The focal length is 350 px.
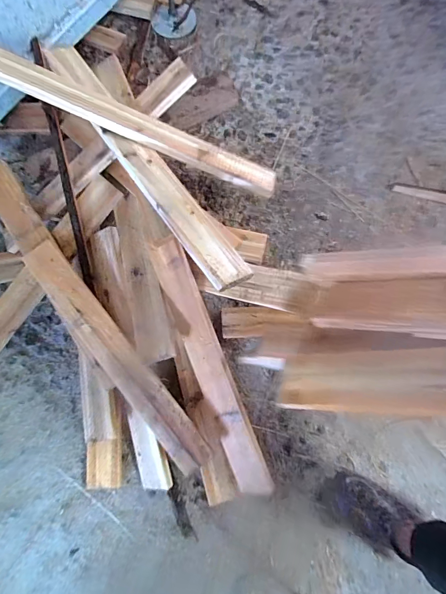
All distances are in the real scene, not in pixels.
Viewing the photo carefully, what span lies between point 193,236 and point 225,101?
16.84 inches

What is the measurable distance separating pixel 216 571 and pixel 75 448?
0.352 meters

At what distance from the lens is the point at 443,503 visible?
2.186 feet

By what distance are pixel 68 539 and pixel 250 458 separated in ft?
1.232

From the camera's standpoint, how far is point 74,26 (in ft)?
2.244

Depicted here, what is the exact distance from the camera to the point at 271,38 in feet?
2.873

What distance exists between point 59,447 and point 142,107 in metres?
0.668

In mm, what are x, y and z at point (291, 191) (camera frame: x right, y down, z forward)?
(155, -238, 792)

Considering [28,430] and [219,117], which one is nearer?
[28,430]

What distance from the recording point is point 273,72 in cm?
85.4

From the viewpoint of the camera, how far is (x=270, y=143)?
820mm

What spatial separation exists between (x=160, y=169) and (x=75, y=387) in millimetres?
459

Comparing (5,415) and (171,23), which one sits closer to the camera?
(5,415)

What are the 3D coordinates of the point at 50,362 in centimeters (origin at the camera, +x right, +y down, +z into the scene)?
(-35.3, 13.4, 72.0)

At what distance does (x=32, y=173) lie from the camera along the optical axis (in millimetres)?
738

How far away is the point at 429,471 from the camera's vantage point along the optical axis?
679 mm

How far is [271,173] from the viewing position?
676 mm

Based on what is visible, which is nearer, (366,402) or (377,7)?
(366,402)

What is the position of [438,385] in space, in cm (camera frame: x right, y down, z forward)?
(19.8, 8.1, 32.3)

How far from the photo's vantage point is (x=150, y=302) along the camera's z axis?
62.0cm

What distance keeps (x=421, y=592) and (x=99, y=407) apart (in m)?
0.664

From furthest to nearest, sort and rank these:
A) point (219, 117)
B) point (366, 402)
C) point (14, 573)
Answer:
point (219, 117), point (14, 573), point (366, 402)

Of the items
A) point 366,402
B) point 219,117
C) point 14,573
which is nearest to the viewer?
point 366,402
